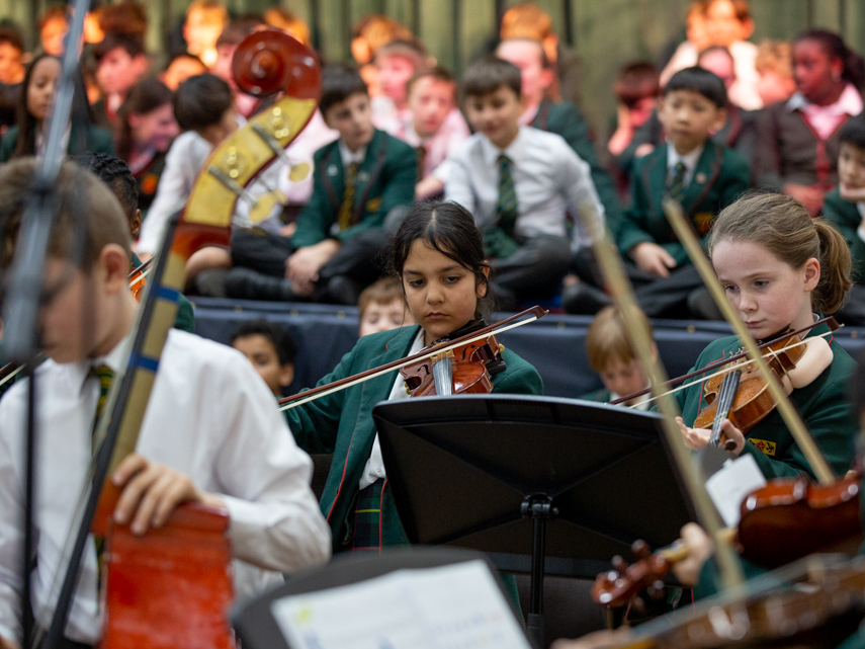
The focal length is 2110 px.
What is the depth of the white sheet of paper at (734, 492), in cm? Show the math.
Edges: (710, 476), (737, 525)
True size ≈ 7.7 cm
Apparent size = √((737 − 710)² + (525 − 476)²) = 56 px
Depth = focal length × true size ÷ apparent size = 2110 × 7.7 ÷ 56 = 290.1 cm
